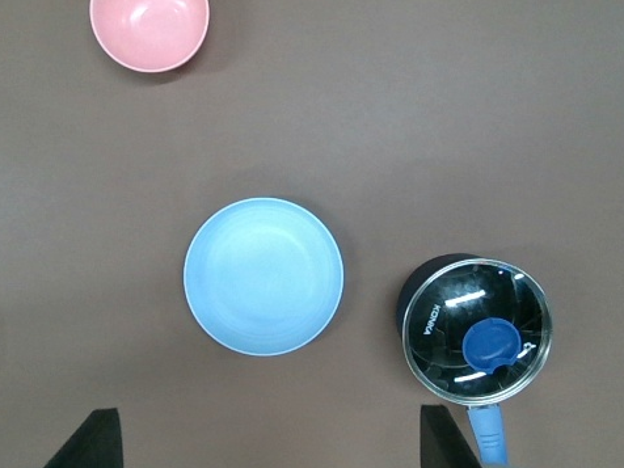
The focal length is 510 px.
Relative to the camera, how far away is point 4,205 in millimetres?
647

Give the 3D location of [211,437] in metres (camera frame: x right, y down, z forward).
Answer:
(-0.134, 0.272, 0.675)

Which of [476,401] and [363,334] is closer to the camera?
[476,401]

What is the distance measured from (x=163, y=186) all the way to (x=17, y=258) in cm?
21.5

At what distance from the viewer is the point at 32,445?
676mm

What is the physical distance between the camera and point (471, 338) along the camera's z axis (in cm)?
55.8

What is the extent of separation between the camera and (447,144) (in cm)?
64.1

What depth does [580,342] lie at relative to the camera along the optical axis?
26.21 inches

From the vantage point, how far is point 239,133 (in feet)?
2.102

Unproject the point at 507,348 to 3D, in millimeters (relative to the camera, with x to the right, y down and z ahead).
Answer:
(213, 124, 555)

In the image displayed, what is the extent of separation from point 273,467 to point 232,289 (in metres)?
0.248

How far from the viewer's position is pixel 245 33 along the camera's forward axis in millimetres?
628

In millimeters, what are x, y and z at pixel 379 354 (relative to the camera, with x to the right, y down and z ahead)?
(88, 158, 667)

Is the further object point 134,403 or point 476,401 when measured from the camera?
point 134,403

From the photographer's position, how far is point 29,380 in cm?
66.8

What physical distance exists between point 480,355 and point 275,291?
0.848 feet

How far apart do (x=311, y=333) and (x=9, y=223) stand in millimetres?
416

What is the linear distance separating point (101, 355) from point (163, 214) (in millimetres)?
207

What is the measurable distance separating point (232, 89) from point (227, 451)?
18.69 inches

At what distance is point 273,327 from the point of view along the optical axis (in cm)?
65.8
